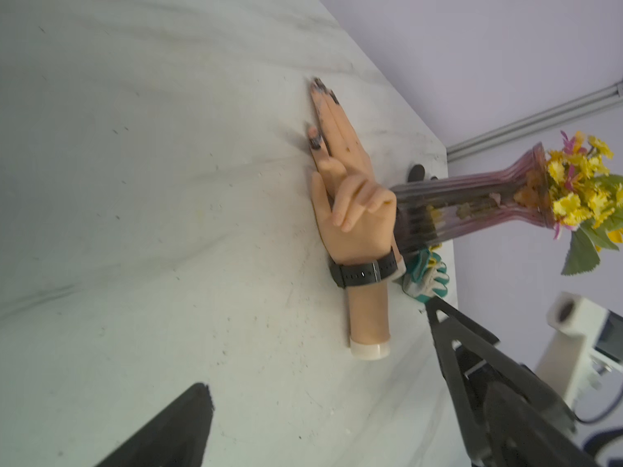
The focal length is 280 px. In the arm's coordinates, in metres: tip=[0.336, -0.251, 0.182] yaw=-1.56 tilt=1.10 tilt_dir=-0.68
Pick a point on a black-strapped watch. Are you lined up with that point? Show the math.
Black-strapped watch: pixel (364, 274)
Spot straight below the gripper: (168, 365)
Gap right in the picture ≈ 0.163 m
Gap up in the picture ≈ 0.077 m
Picture right, in the arm's axes = (cos(yaw), sin(yaw)) = (cos(-1.56), sin(-1.56)) = (0.011, -1.000)
Picture up, in the arm's axes = (-sin(yaw), cos(yaw)) = (1.000, 0.011)
Move = gap right · picture right + gap up · picture up = 0.163 · (0.011, -1.000) + 0.077 · (1.000, 0.011) = (0.079, -0.162) m
Target = tip + move = (0.336, -0.251) + (0.079, -0.162) = (0.415, -0.413) m
Distance to move = √(0.079² + (-0.162)²) = 0.180 m
Lined up (within 0.02 m)? 0.180 ≥ 0.02, so no
